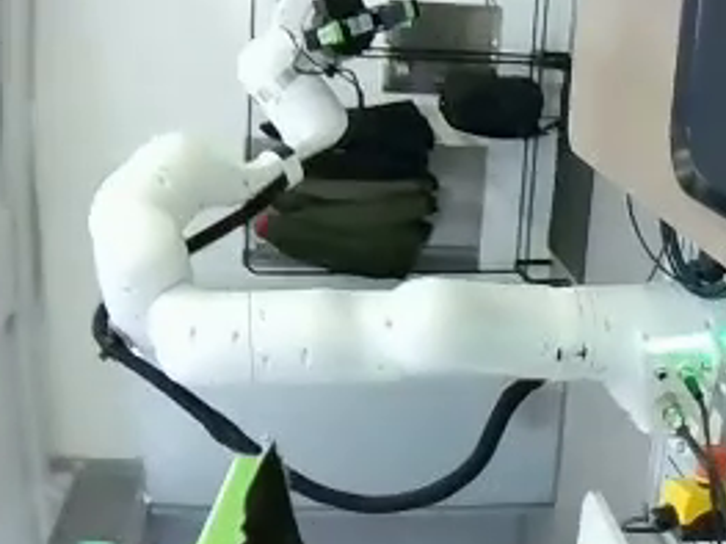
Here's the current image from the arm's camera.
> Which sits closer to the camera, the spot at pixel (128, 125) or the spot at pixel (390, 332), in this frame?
The spot at pixel (390, 332).
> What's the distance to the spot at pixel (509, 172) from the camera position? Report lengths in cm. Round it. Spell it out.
Four hundred sixty-five centimetres.
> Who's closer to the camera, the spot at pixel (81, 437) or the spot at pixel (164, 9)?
The spot at pixel (164, 9).
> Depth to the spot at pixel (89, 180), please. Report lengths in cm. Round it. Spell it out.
Four hundred sixty centimetres.
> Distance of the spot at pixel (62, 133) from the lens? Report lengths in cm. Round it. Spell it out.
Four hundred fifty-two centimetres.
